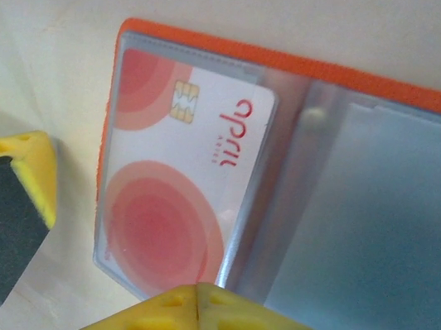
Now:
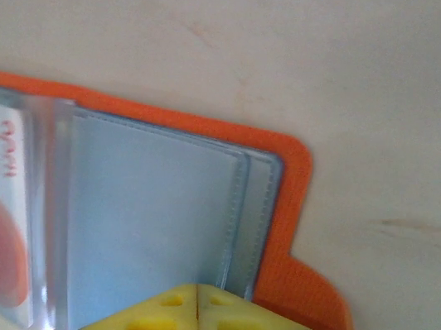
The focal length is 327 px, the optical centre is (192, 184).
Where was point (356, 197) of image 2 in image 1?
out of view
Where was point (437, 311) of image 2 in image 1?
out of view
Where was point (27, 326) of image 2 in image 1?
hidden
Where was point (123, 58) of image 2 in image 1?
[408, 18]
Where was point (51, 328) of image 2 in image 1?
hidden
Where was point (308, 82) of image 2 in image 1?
out of view
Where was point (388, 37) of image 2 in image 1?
out of view
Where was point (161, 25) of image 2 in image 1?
out of view
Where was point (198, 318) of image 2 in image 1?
on the gripper
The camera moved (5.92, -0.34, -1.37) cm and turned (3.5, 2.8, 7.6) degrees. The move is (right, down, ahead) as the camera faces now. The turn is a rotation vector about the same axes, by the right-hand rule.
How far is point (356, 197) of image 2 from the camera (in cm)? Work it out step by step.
In image 1: out of view, so can't triangulate
Depth by eye ≈ 7.2 cm
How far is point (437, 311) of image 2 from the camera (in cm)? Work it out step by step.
In image 1: out of view, so can't triangulate
Depth by eye ≈ 7.1 cm
